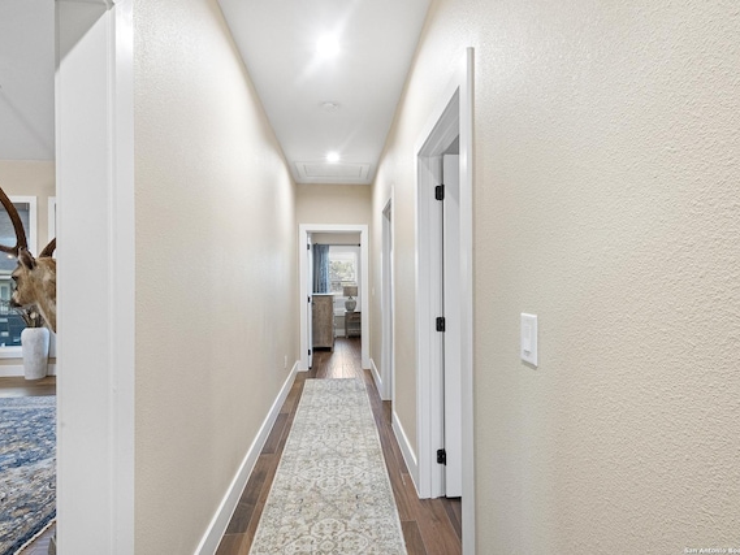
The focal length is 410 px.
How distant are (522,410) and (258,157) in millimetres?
2698

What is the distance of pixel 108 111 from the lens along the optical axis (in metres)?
1.09

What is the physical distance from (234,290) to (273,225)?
1557 mm

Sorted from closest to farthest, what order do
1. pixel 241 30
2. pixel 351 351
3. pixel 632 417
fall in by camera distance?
1. pixel 632 417
2. pixel 241 30
3. pixel 351 351

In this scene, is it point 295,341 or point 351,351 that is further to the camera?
point 351,351

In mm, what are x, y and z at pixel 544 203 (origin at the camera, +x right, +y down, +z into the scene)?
(406, -172, 940)

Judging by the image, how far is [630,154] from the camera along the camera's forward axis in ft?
2.15

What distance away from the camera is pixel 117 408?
1.11 metres

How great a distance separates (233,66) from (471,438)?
233cm

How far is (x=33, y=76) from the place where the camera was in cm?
340

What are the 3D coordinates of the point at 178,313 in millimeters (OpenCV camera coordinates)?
(-718, 137, 1557)

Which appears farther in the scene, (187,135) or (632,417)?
(187,135)

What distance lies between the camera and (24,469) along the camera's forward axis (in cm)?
274

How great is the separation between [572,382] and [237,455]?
2156mm

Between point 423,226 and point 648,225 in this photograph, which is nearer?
point 648,225

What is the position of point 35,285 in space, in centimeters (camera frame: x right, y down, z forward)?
(-113, 3, 141)

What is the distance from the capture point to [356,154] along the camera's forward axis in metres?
4.49

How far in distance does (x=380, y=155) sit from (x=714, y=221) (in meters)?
4.22

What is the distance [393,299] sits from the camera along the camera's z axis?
3.50m

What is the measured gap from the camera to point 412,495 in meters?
2.38

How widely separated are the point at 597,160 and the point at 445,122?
50.0 inches

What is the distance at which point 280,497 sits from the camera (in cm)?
239

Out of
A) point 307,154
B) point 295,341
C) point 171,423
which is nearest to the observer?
point 171,423
